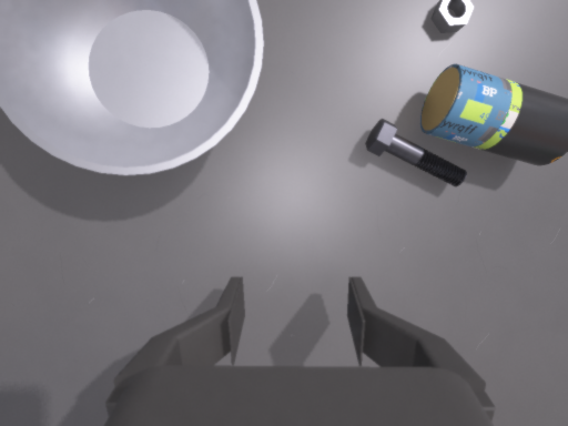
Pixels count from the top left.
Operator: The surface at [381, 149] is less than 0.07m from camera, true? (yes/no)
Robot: No
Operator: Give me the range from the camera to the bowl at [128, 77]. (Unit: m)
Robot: 0.158m
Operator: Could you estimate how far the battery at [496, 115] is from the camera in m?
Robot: 0.147m
